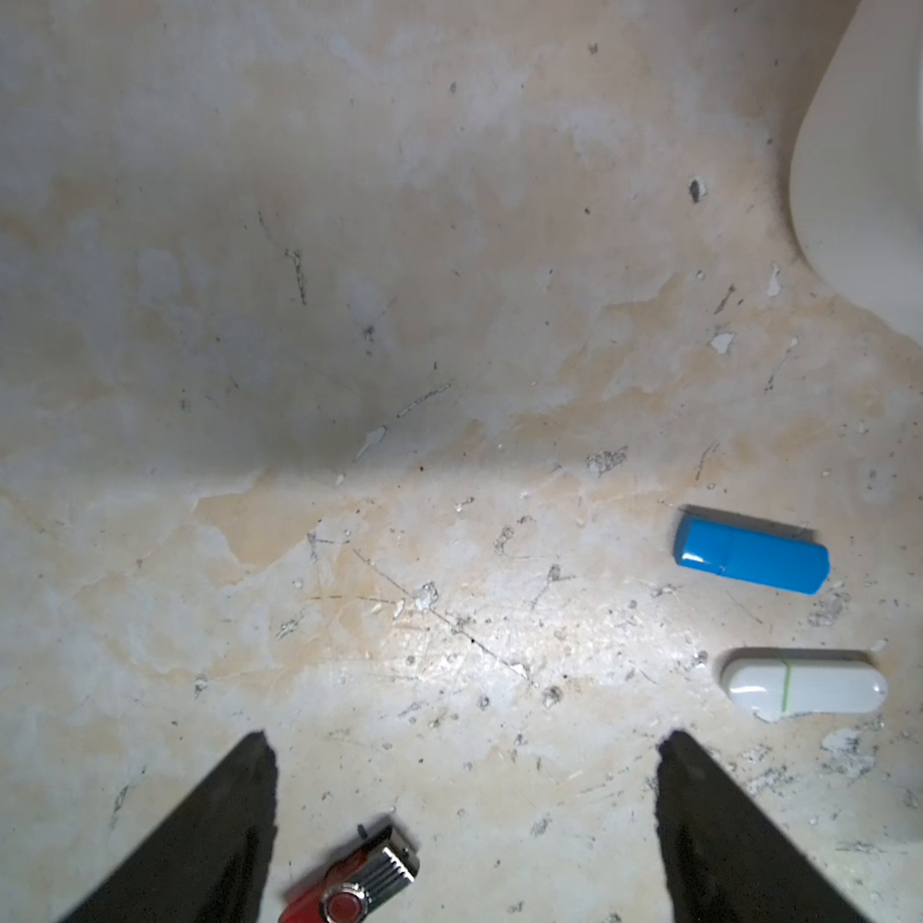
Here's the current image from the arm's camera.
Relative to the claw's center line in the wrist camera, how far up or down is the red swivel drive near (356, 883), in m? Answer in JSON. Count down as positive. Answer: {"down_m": 0.125}
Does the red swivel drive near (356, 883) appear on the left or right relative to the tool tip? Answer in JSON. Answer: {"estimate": "left"}
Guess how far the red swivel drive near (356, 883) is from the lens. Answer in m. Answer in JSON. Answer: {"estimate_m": 0.188}
